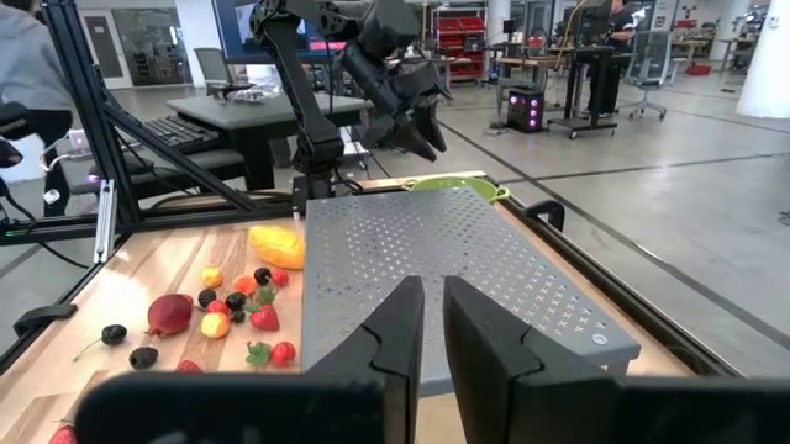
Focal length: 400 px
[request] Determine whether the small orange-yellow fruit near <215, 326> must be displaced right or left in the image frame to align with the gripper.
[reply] Right
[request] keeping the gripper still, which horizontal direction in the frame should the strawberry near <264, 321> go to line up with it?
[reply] Right
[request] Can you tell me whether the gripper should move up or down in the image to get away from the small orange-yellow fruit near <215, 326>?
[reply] Up
